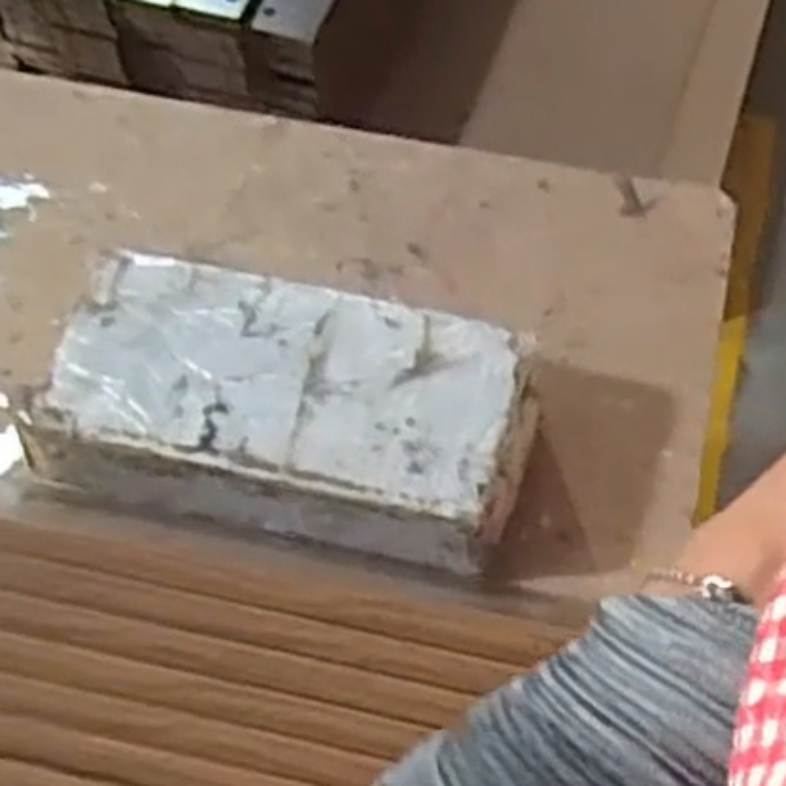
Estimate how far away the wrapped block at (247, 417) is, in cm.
54.3
